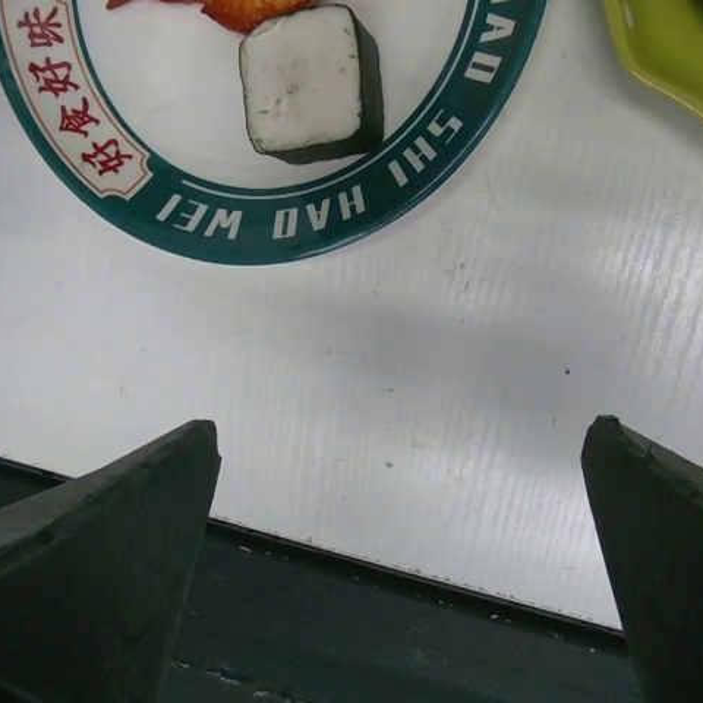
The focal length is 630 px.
| forward distance from fingertips along the gripper's pointing direction to the plate at pixel (119,79) | 0.146 m |
| sideways alignment to the plate at pixel (119,79) | 0.105 m to the left |
